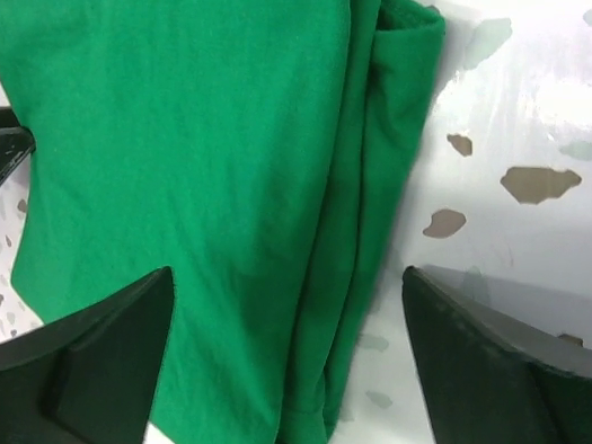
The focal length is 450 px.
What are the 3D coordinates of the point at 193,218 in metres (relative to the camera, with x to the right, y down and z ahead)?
(-0.040, -0.002, 0.175)

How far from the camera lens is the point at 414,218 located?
14.7 cm

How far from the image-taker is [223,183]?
0.525 ft

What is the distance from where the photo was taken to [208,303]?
0.560ft

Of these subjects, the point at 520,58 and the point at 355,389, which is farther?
the point at 355,389

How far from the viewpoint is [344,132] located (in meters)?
0.133

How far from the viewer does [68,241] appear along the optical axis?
24.2cm

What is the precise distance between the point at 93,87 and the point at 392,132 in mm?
147

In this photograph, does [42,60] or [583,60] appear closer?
[583,60]

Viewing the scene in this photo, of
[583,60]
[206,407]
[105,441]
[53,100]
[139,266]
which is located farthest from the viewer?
[53,100]

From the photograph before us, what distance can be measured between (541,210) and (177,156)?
131 mm

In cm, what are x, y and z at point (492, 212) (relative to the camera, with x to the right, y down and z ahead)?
(5.8, -0.3, 13.2)

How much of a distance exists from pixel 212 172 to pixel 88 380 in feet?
0.312

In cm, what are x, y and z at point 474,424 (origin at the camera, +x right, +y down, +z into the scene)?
(3.6, 4.1, 8.9)

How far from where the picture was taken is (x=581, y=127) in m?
0.114

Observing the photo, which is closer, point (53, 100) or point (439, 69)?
point (439, 69)

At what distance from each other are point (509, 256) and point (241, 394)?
100 mm

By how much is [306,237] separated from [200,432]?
8.9 centimetres

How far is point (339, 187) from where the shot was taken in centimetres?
13.9

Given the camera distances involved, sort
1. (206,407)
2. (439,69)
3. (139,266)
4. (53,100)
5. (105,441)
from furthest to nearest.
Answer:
1. (53,100)
2. (139,266)
3. (206,407)
4. (439,69)
5. (105,441)

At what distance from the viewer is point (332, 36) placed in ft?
0.390

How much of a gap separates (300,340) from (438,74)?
3.84 inches

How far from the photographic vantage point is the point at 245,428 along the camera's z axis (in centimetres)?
15.4
